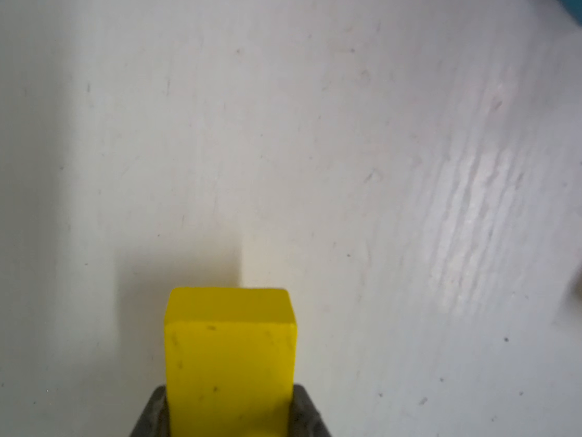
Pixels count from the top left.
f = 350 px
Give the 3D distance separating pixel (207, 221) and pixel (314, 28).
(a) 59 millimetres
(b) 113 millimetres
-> (a)
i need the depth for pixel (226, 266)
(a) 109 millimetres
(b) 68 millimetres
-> (a)
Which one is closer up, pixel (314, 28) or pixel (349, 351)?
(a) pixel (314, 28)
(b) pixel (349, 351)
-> (a)
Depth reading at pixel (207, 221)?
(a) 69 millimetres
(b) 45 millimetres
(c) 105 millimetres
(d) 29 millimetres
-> (c)
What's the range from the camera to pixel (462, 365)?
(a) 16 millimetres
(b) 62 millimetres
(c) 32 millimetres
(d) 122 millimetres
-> (d)
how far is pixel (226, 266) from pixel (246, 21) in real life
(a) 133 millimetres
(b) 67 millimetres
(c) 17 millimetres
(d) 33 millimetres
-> (b)
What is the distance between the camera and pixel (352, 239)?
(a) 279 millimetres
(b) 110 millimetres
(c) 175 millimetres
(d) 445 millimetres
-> (b)
